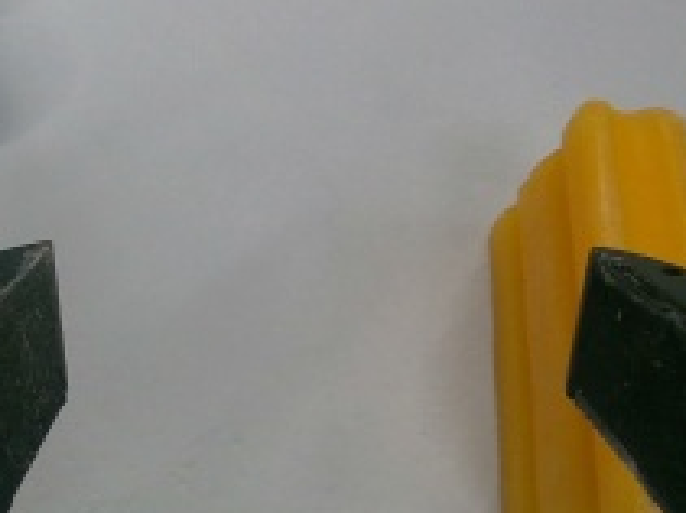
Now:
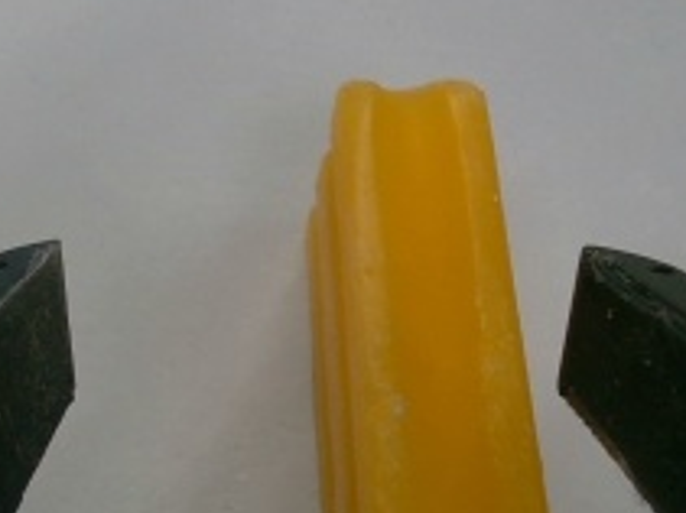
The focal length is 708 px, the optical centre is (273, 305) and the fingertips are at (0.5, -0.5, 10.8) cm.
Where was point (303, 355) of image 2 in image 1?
[485, 325]
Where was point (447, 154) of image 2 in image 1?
[661, 160]
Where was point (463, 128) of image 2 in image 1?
[672, 146]
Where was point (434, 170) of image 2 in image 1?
[652, 169]
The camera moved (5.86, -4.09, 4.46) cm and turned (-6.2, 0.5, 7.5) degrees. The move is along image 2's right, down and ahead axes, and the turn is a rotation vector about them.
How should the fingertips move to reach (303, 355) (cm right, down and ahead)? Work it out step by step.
In image 1: (485, 325)
Lens distortion: small
With the camera's turn undone = (485, 325) rotated by (6.2, -0.5, -7.5) degrees = (475, 221)
Disparity in x = 475 - 303 = 172 px
Pixels from centre = 475 - 273 = 202 px
Depth = (focal length · move right - pixels from centre · move ahead) / disparity = (708 · 5.86 - 202 · 4.46) / 172 = (4148.88 - 900.92) / 172 = 3247.96 / 172 = 18.9 cm
Right of the camera = (x - centre x) · depth / focal length = (303 - 273) · 18.9 / 708 = 0.8 cm
Down from the camera = (y - centre y) · depth / focal length = (355 - 305) · 18.9 / 708 = 1.3 cm
From the fingertips = (right, down, depth) - fingertips = (0.8, 1.3, 18.9) - (0.5, -0.5, 10.8) = (0.3, 1.8, 8.1) cm
If I closed now, would that point be between the fingertips? no
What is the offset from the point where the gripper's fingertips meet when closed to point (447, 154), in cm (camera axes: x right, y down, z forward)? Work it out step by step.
In image 1: (661, 160)
Lens distortion: small
With the camera's turn undone = (661, 160) rotated by (6.2, -0.5, -7.5) degrees = (638, 28)
Disparity in x = 638 - 447 = 191 px
Pixels from centre = 638 - 273 = 365 px
Depth = (focal length · move right - pixels from centre · move ahead) / disparity = (708 · 5.86 - 365 · 4.46) / 191 = (4148.88 - 1627.9) / 191 = 2520.98 / 191 = 13.2 cm
Right of the camera = (x - centre x) · depth / focal length = (447 - 273) · 13.2 / 708 = 3.2 cm
Down from the camera = (y - centre y) · depth / focal length = (154 - 305) · 13.2 / 708 = -2.8 cm
From the fingertips = (right, down, depth) - fingertips = (3.2, -2.8, 13.2) - (0.5, -0.5, 10.8) = (2.7, -2.3, 2.4) cm
If I closed now, would that point be between the fingertips? no
